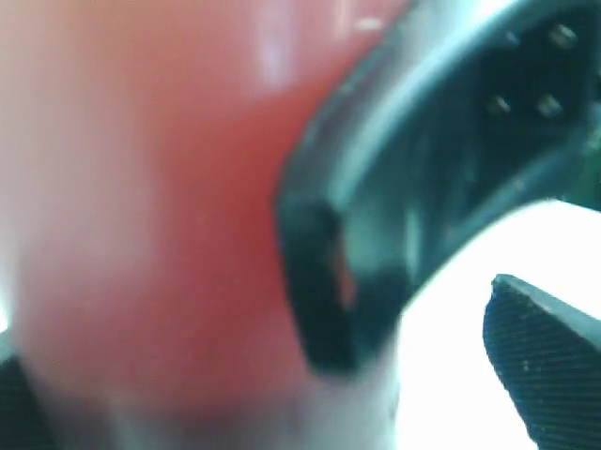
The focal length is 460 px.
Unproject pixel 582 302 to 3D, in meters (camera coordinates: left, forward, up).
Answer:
(-0.266, 0.437, -0.092)

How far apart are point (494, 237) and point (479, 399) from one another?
0.249 meters

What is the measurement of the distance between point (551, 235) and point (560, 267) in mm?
74

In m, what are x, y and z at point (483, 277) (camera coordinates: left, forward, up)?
(-0.177, 0.448, -0.071)

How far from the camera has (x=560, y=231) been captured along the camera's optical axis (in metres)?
0.564

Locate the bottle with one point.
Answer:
(141, 233)

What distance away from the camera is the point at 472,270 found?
17.98 inches

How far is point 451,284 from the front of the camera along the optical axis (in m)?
0.428

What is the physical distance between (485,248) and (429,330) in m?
0.170

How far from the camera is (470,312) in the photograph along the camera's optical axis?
15.57 inches

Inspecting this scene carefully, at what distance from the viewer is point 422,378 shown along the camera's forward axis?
0.323 m

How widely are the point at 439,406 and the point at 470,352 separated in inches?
2.51

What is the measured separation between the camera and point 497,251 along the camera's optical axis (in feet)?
1.627

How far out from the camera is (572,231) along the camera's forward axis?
56.9 cm

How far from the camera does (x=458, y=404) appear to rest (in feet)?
1.010
